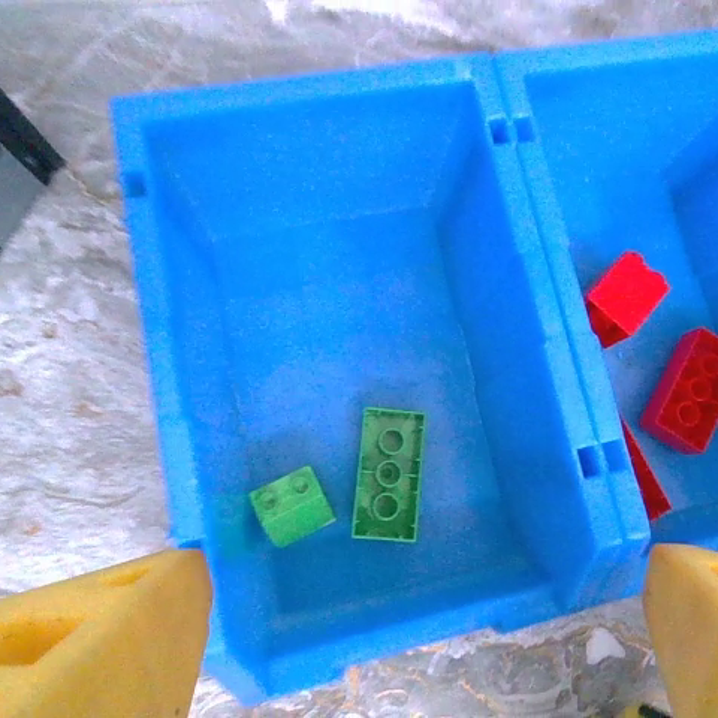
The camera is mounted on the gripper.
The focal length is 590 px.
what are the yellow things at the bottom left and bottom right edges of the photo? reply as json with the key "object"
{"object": "gripper fingers"}
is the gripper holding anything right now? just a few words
no, nothing
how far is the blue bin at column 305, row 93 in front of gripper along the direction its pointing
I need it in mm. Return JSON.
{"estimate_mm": 183}
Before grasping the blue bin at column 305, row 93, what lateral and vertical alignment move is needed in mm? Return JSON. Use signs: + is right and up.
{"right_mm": -47, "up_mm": 67}
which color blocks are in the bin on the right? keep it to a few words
red blocks
